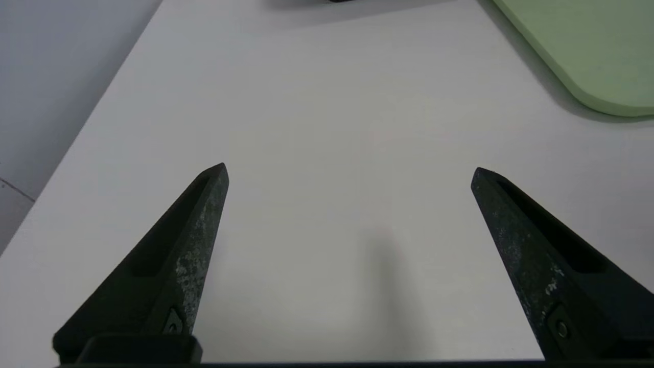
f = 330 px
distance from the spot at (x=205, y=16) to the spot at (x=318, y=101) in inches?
11.1
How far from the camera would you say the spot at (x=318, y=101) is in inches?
11.3
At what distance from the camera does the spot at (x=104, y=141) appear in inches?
12.0
